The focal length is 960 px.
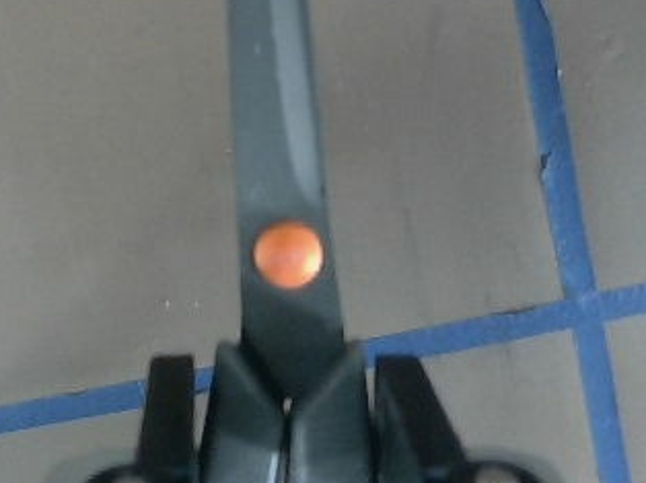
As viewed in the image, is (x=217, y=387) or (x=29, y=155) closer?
(x=217, y=387)

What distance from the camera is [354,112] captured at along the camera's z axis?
309 millimetres

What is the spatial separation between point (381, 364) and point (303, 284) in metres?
0.024

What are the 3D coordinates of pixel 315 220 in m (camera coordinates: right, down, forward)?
(-0.001, -0.003, 0.139)

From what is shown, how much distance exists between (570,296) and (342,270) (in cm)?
7.4

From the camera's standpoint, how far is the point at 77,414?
1.088 ft

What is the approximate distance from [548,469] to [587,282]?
0.215ft

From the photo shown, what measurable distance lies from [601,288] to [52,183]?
0.601ft

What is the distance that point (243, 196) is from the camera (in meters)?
0.141

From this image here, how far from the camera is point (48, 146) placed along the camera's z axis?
12.23 inches

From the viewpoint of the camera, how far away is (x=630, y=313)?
1.073 ft

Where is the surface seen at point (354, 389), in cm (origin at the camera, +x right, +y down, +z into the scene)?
(0.4, 2.1, 14.3)

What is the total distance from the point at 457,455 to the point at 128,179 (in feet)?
0.680

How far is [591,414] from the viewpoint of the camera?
33.5 centimetres

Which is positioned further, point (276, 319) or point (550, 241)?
point (550, 241)

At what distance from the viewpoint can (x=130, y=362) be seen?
0.327m

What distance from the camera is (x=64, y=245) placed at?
12.53 inches

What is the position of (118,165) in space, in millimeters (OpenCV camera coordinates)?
(-67, -25, 312)

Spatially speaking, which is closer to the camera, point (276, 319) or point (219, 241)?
point (276, 319)

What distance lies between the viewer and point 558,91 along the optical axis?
0.311 metres
